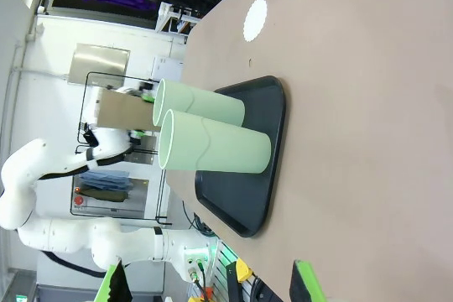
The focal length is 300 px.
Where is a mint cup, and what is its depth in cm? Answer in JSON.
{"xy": [176, 96], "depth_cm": 48.9}
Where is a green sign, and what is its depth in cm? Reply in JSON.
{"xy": [21, 299], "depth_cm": 373.5}
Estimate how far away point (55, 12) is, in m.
3.760
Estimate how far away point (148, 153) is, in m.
4.284
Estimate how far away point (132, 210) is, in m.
4.366
